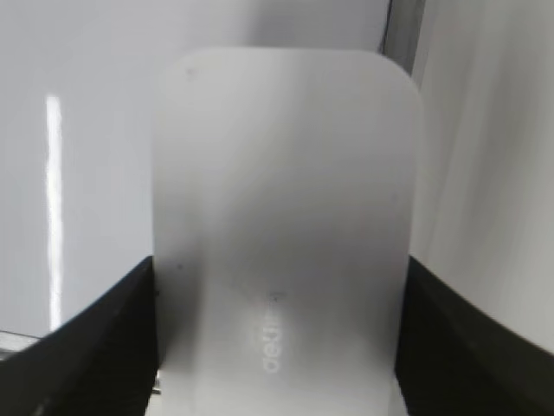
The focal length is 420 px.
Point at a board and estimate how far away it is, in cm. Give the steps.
Pixel: (286, 147)
Endpoints: (154, 232), (409, 232)
Span in the image = 409 - 154 = 255 px
True span ≈ 6.0 cm
Distance from the camera = focal length × true span / span in the image = 420 × 6.0 / 255 = 9.9 cm
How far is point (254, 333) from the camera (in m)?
0.10
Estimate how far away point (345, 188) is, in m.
0.10
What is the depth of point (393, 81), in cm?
9.0
